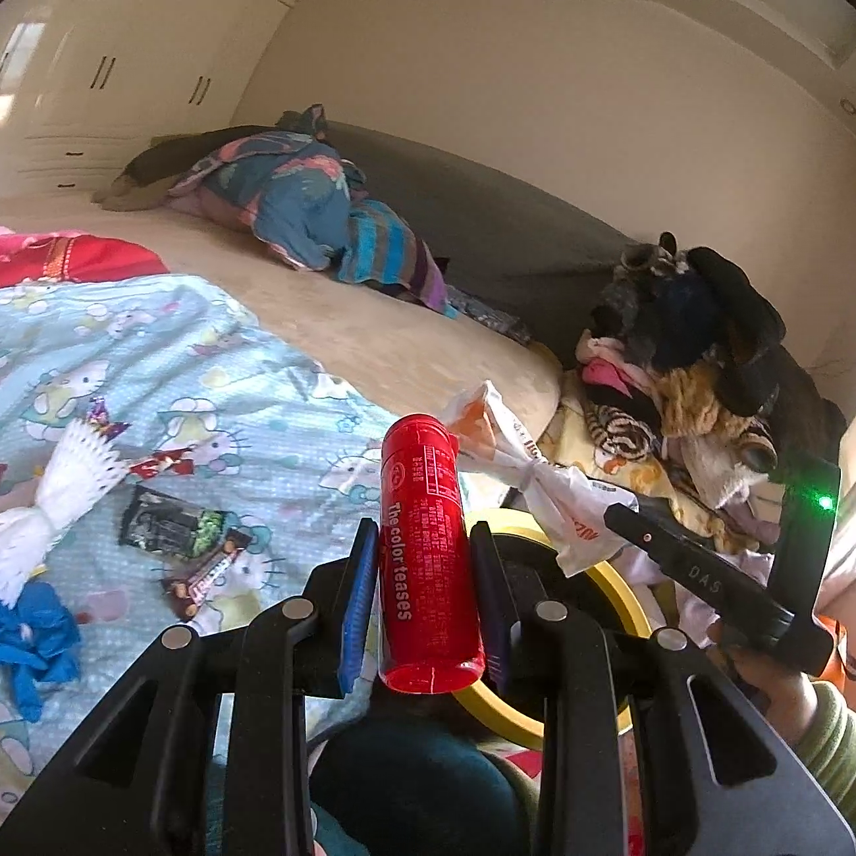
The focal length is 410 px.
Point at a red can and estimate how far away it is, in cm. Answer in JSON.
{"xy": [429, 640], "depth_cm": 8.8}
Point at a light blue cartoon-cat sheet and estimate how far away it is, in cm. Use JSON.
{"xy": [297, 500], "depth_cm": 34.1}
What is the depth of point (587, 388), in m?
1.10
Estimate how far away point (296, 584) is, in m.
0.27
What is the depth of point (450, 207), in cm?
152.9
